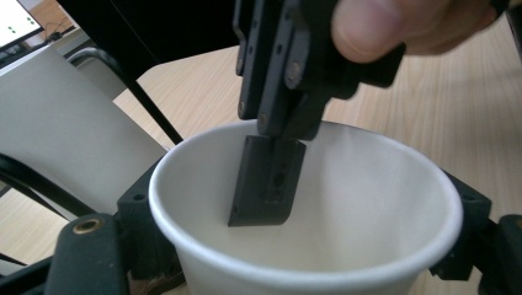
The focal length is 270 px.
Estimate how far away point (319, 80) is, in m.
0.075
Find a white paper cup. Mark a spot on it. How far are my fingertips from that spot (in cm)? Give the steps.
Where the fingertips would meet: at (283, 165), depth ≈ 11.4 cm
White paper cup: at (371, 229), depth ≈ 8.9 cm
Forward = object depth − fingertip depth = 8.9 − 11.4 = -2.5 cm
Right of the fingertips ≈ 2.7 cm
Down from the fingertips ≈ 2.0 cm
Distance = √(forward² + right² + down²) = √((-2.5)² + 2.7² + 2.0²) = 4.2 cm
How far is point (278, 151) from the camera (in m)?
0.096
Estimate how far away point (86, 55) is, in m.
0.154
